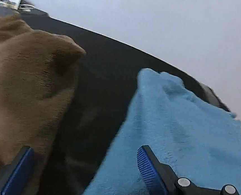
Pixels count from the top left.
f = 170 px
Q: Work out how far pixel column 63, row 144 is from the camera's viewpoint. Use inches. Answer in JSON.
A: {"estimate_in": 6.4}
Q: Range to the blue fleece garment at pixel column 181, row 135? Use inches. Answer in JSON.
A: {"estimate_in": 7.2}
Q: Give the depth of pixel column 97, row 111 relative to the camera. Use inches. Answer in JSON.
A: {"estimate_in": 8.6}
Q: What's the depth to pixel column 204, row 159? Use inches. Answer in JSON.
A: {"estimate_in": 6.6}
